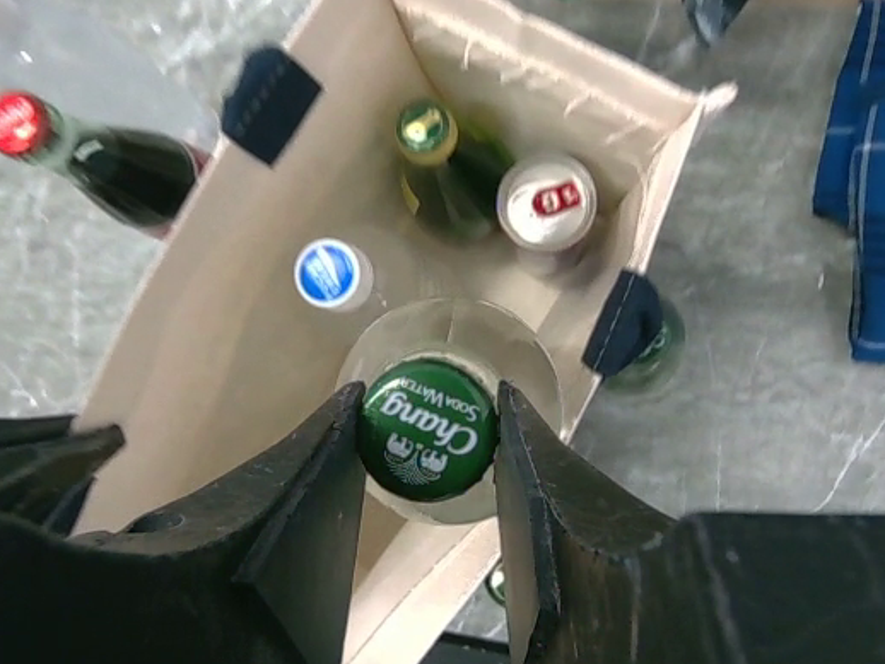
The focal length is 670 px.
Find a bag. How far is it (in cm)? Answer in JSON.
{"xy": [214, 367], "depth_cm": 33.6}
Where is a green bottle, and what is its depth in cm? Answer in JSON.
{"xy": [458, 183], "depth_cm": 36.6}
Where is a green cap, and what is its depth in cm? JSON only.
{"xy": [424, 410], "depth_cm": 12.8}
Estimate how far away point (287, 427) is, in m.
0.470
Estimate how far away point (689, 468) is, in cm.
46.4
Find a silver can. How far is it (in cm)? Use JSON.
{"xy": [549, 192], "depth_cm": 35.3}
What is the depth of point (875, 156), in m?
0.426
